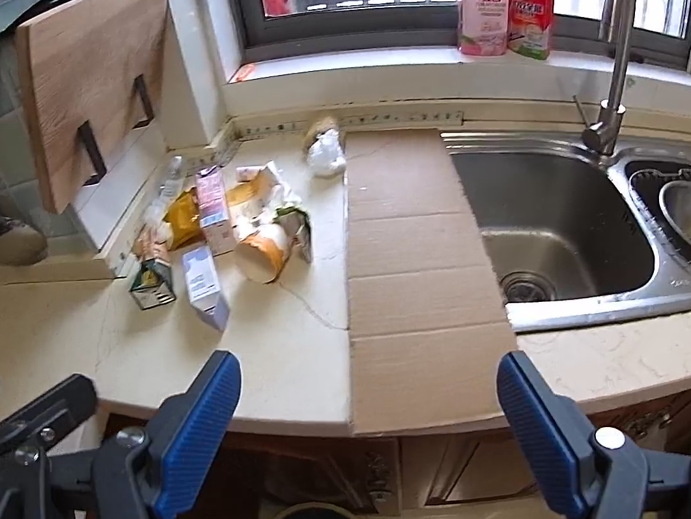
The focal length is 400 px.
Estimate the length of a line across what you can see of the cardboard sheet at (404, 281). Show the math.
True span ≈ 16.2 cm
Endpoints: (348, 283), (495, 279)
Apparent span = √((495 − 348)² + (283 − 279)²) = 147 px
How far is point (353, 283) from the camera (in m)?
0.436
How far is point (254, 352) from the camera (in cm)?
38.8
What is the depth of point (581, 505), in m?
0.060
